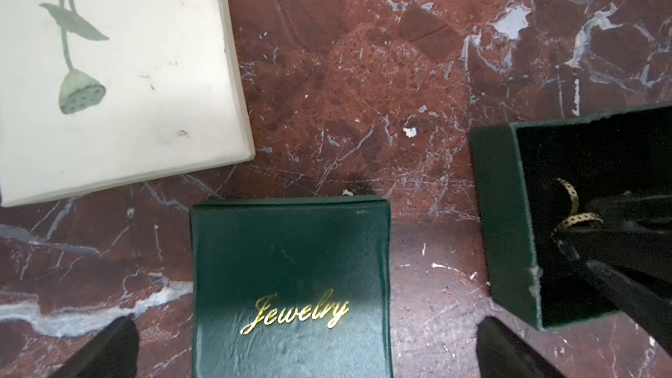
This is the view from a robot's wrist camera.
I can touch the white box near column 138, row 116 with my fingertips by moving 0.062 metres to the left, 0.043 metres up and 0.051 metres forward.
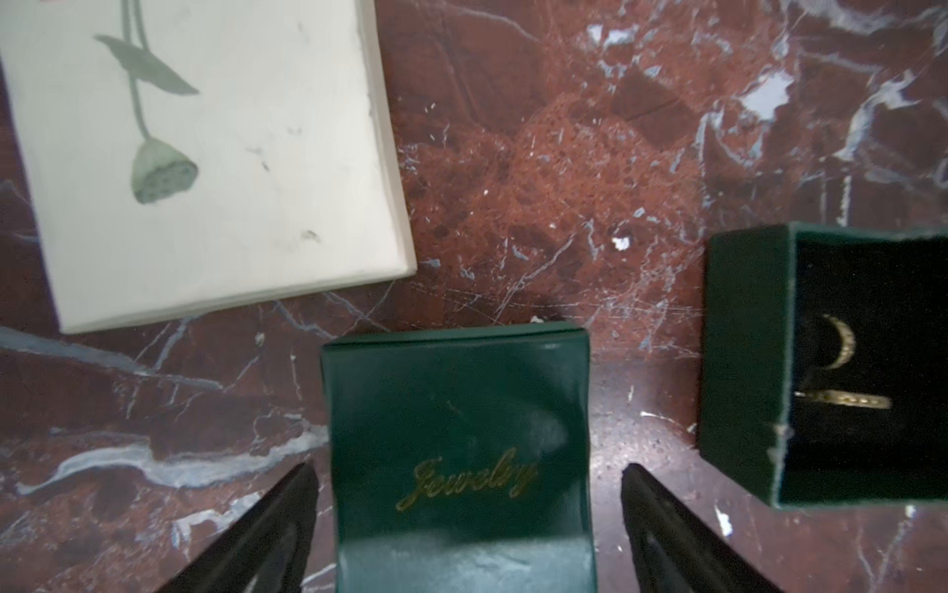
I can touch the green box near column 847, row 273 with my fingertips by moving 0.131 metres to the right, 0.042 metres up and 0.044 metres forward.
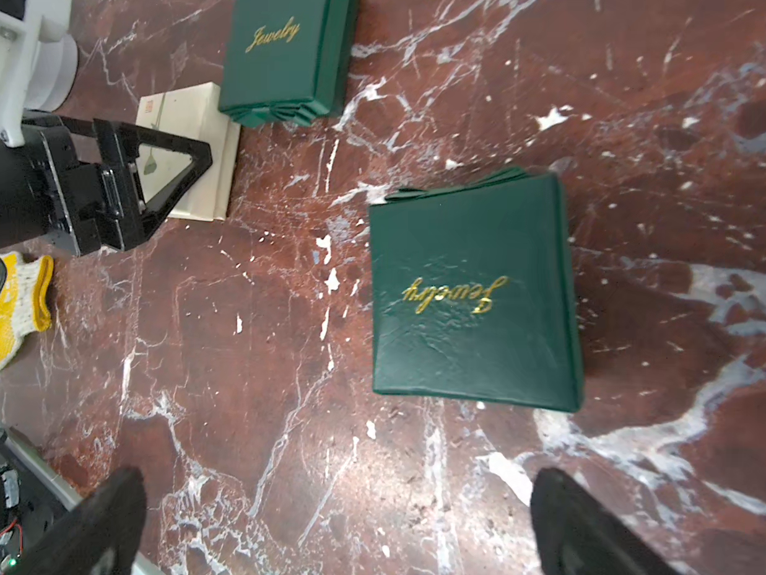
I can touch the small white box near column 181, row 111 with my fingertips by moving 0.113 metres to the left, 0.033 metres up and 0.251 metres forward.
